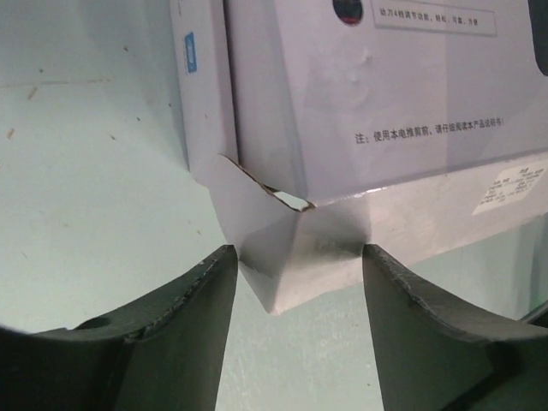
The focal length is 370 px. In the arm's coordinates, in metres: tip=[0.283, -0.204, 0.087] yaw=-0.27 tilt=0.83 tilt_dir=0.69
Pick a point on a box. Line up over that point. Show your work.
Box: pixel (413, 119)
Where the gripper would land: (298, 253)
Error right in the picture ≈ 0.031 m
Error up in the picture ≈ 0.052 m
Picture right, in the arm's axes = (cos(yaw), sin(yaw)) = (cos(-0.27), sin(-0.27)) = (0.964, -0.267)
Picture up, in the arm's axes = (-sin(yaw), cos(yaw)) = (0.267, 0.964)
Move = error right · picture right + error up · picture up = 0.031 · (0.964, -0.267) + 0.052 · (0.267, 0.964) = (0.044, 0.042) m
Goal = tip + move = (0.283, -0.204) + (0.044, 0.042) = (0.327, -0.162) m
Length of the move = √(0.044² + 0.042²) = 0.061 m
Already lined up (within 0.02 m)? 0.061 ≥ 0.02, so no
